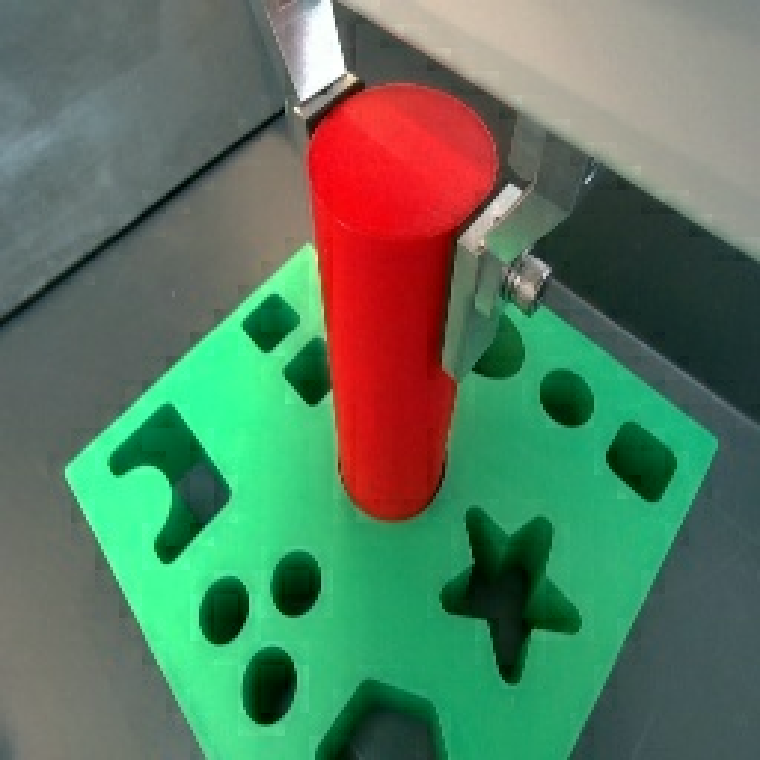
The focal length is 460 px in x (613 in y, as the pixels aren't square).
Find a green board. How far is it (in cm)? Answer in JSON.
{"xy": [280, 616], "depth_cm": 19.6}
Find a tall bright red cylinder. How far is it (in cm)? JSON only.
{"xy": [393, 170], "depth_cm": 11.9}
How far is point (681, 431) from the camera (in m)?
0.223
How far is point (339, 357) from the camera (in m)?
0.148
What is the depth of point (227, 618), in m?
0.220
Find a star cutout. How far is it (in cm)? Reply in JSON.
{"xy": [509, 586], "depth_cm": 24.0}
